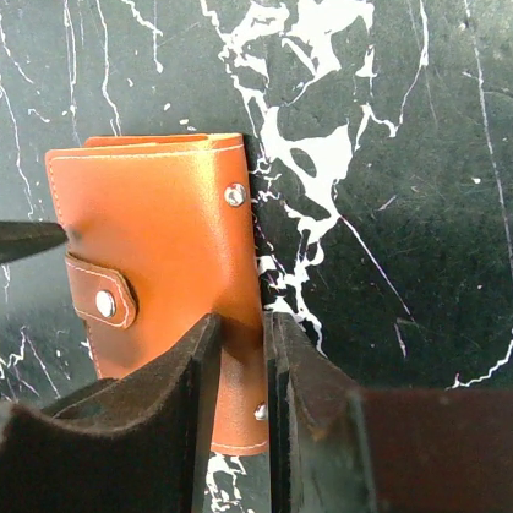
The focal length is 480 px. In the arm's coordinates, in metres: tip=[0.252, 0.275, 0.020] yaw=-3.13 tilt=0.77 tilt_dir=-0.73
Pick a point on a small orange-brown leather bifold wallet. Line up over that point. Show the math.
Small orange-brown leather bifold wallet: pixel (154, 213)
Spot straight below the gripper: (242, 322)
Gap right in the picture ≈ -0.027 m
Gap up in the picture ≈ 0.031 m
Picture right, in the arm's axes = (cos(yaw), sin(yaw)) = (cos(-3.13), sin(-3.13)) = (-1.000, -0.012)
Picture up, in the arm's axes = (-sin(yaw), cos(yaw)) = (0.012, -1.000)
Move = gap right * picture right + gap up * picture up = -0.027 * (-1.000, -0.012) + 0.031 * (0.012, -1.000) = (0.027, -0.031) m
New position = tip + move = (0.252, 0.275) + (0.027, -0.031) = (0.279, 0.244) m
Distance to move = sqrt(0.027^2 + (-0.031)^2) = 0.041 m
Lined up before the move (within 0.02 m)? 0.041 >= 0.02, so no
